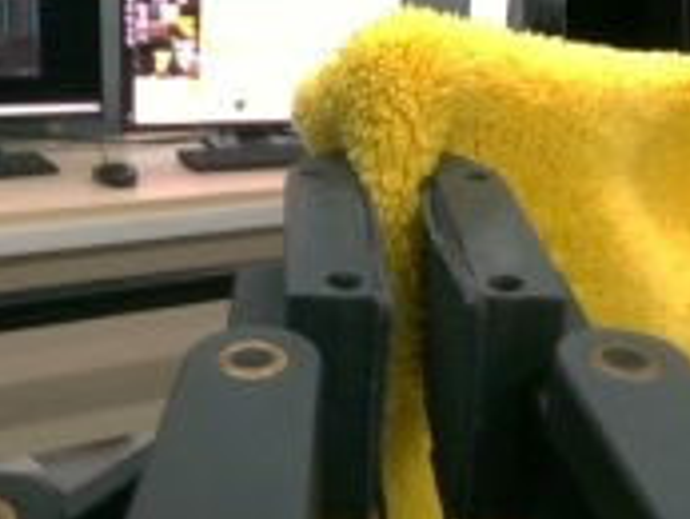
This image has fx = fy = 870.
Which is further into the scene, the surface at 512,457 or the surface at 165,241? Reply in plain English.
Answer: Farther: the surface at 165,241
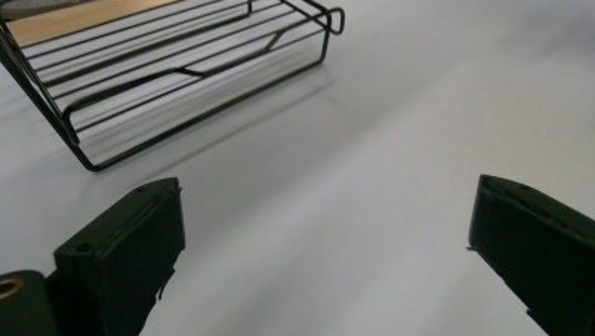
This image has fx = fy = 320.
Which is further into the scene, the surface at 125,293 or the surface at 431,295? Reply in plain English.
Answer: Farther: the surface at 431,295
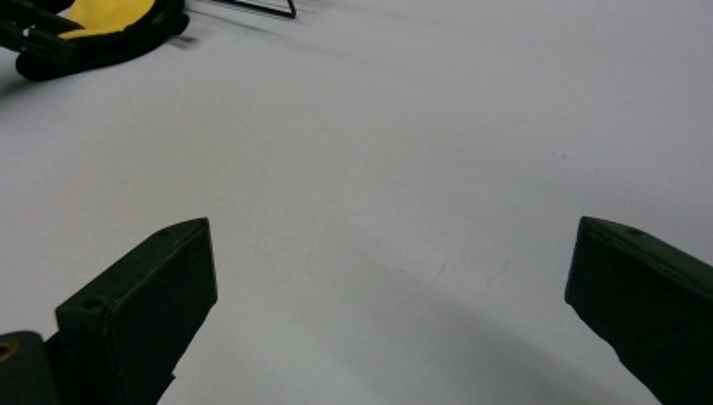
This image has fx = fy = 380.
Which is further into the scene, the surface at 203,21 or the surface at 206,81? Reply in plain English.
Answer: Farther: the surface at 203,21
